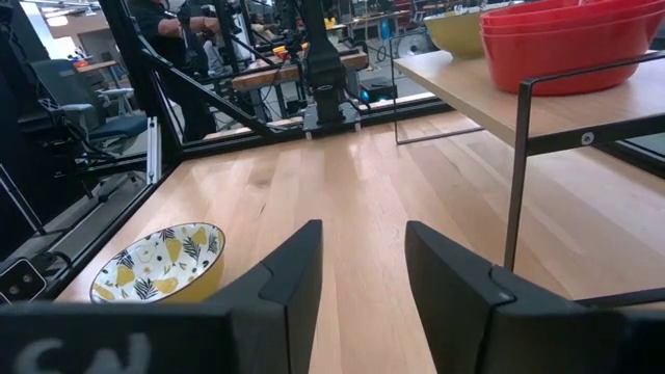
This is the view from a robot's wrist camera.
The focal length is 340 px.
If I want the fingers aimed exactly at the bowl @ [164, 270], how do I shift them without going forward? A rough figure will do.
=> Left: 8 in / down: 6 in.
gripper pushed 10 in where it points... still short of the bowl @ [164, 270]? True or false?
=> False.
